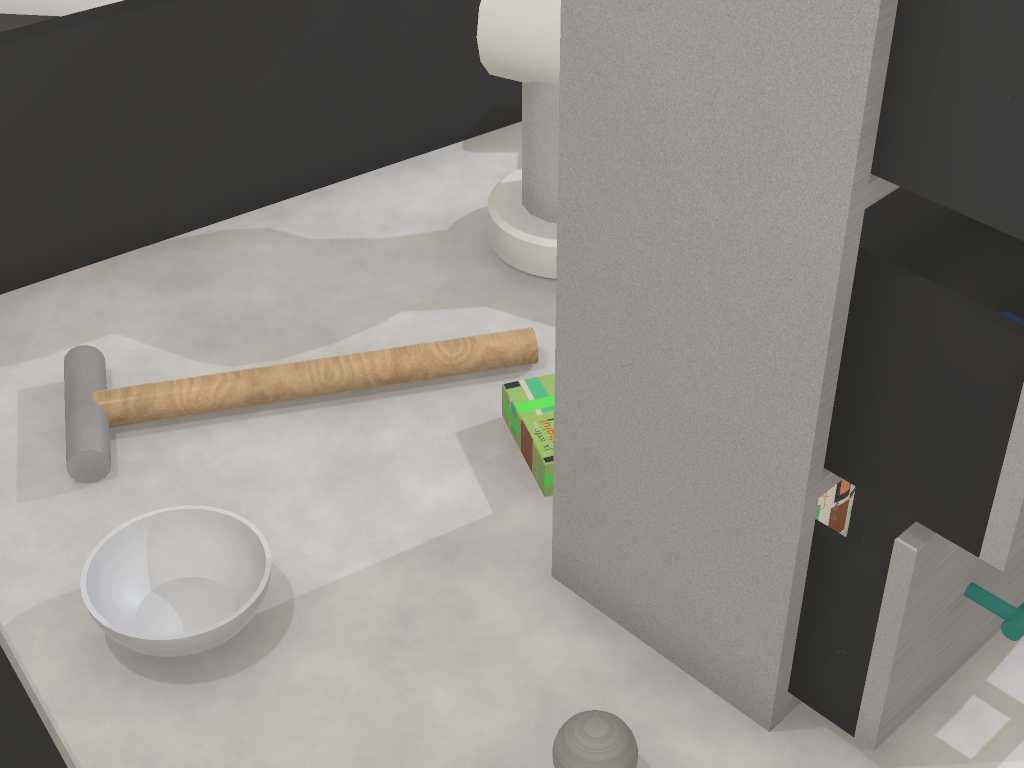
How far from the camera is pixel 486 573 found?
0.907m

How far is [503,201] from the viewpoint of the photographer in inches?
45.72

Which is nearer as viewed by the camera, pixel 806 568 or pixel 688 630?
pixel 806 568

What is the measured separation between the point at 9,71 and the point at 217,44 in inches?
5.96

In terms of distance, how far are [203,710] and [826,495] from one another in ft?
1.171

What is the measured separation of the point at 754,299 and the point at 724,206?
4.3 cm

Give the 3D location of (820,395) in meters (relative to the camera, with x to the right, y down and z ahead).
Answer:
(0.134, 0.005, 0.675)

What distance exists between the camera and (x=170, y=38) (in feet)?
3.609

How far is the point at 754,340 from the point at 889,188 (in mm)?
94

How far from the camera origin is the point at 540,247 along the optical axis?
112.3 centimetres

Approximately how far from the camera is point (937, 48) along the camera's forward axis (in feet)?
1.893

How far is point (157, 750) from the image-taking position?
2.651 feet

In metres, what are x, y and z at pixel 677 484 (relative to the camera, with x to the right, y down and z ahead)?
(0.083, 0.050, 0.778)

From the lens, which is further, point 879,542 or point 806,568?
point 879,542

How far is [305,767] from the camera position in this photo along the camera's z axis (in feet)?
2.622

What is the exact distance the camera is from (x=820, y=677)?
79.6 cm

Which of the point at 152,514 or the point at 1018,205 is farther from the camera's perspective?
the point at 152,514

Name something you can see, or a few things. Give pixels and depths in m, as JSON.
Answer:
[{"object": "hammer", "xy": [260, 386], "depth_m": 1.012}]
